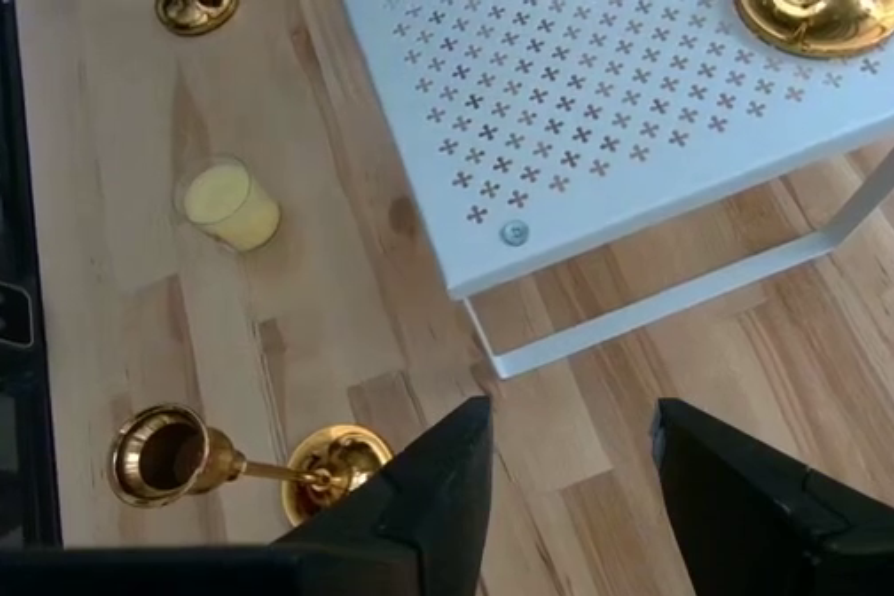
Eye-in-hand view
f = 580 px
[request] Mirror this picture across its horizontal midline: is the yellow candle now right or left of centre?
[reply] left
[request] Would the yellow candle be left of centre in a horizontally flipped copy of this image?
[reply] no
